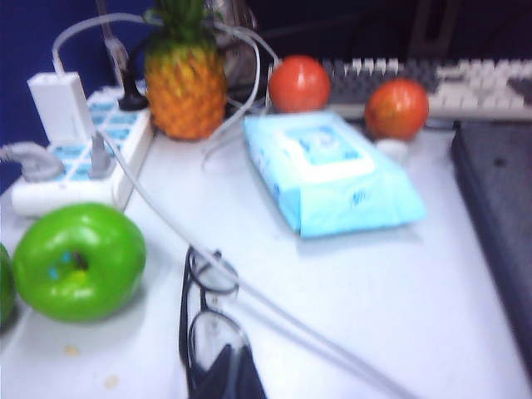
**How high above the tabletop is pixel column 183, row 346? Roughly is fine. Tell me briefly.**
Its height is 0 millimetres.

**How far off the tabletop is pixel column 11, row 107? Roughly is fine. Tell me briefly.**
It's 83 millimetres up.

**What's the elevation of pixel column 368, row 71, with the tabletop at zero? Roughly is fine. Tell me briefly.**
Its height is 49 millimetres.

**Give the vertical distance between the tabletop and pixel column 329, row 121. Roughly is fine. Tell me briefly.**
Its height is 40 millimetres.

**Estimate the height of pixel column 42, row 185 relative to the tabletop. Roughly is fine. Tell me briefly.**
It's 34 millimetres up.

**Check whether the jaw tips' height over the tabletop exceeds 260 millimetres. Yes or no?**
no

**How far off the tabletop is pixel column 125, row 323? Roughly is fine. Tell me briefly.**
It's 0 millimetres up.

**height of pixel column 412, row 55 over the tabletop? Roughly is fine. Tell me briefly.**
It's 59 millimetres up.

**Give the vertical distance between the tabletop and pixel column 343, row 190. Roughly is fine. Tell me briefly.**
Its height is 40 millimetres.

